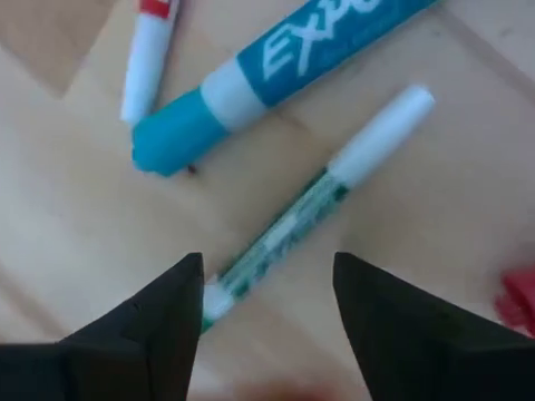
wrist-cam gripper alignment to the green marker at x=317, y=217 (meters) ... 0.013 to the right, then 0.016 up
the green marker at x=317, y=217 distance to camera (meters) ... 0.102
